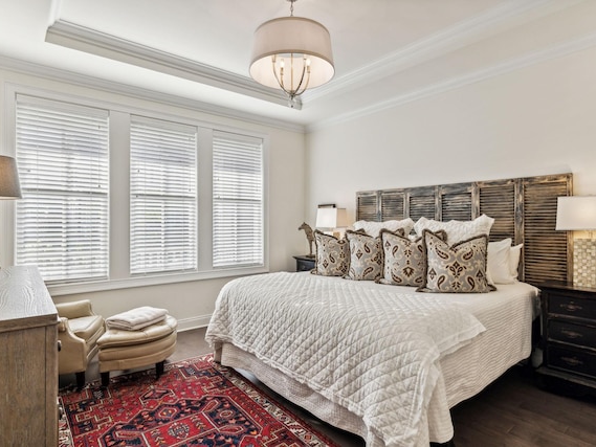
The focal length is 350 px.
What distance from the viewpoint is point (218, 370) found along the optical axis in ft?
9.74

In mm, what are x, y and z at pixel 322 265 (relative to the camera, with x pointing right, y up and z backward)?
(245, -429, -3537)

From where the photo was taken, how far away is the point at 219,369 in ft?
9.81

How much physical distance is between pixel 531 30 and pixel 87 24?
3.48 metres

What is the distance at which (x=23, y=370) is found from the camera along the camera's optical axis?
0.95m

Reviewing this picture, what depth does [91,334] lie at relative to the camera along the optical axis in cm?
280

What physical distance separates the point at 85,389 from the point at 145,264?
4.96 ft

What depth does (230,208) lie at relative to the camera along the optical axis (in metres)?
4.60

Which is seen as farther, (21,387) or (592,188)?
(592,188)

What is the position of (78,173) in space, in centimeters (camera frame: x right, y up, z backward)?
(-222, 51, -347)

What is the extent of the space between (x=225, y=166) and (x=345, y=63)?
1.99 meters

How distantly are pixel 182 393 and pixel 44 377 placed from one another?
1782 mm

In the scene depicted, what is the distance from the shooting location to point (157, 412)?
7.52 ft

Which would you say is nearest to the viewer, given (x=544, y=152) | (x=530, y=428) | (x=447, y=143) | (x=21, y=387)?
(x=21, y=387)

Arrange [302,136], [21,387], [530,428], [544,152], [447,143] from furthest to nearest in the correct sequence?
1. [302,136]
2. [447,143]
3. [544,152]
4. [530,428]
5. [21,387]

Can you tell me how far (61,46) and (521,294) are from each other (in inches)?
162

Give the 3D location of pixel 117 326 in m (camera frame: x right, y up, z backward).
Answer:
(-1.42, -0.81, -2.72)

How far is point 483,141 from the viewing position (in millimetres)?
3425

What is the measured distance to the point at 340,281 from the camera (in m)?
3.15

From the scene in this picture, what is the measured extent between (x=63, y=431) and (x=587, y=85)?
14.8 ft

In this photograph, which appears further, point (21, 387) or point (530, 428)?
point (530, 428)

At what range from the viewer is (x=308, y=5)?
256cm

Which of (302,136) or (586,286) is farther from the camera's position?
(302,136)
